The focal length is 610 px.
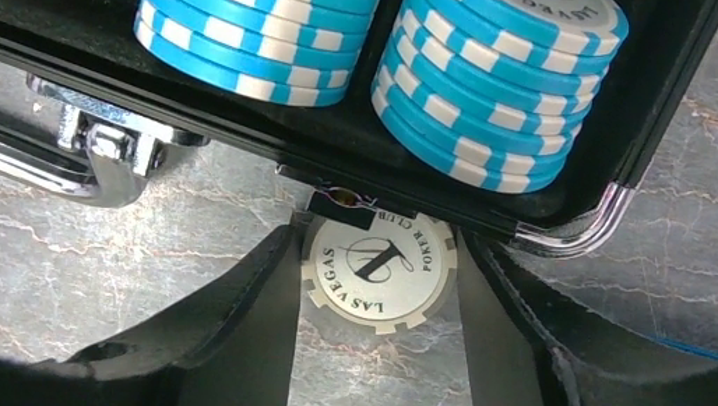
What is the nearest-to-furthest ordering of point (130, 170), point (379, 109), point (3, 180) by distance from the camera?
point (379, 109)
point (130, 170)
point (3, 180)

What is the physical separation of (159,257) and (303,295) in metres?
0.04

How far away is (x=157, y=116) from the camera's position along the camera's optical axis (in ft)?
0.36

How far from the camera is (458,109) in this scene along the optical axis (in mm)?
98

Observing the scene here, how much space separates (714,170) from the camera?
0.14 meters

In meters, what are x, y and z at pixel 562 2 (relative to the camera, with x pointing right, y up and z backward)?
(0.035, 0.035, -0.101)

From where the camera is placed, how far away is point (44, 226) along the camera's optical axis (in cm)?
15.7

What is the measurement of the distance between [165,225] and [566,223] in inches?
3.86

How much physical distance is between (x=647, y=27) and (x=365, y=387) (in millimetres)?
116

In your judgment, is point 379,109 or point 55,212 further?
point 55,212

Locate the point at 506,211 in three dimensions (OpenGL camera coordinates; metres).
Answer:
(0.028, -0.002, -0.112)

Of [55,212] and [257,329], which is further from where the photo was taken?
[55,212]

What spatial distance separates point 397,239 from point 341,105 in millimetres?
48

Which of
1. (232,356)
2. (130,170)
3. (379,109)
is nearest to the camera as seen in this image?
(232,356)

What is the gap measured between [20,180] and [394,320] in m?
0.10

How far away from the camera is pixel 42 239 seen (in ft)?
0.52

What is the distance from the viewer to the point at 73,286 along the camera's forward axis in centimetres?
16.3

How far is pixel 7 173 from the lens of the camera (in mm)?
144

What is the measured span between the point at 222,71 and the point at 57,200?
0.08 m

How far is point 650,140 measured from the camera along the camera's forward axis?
0.11 m

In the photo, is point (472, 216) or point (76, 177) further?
point (76, 177)

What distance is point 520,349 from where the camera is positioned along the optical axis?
0.08 metres

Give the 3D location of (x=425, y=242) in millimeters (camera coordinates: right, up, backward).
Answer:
(16, -9, -146)
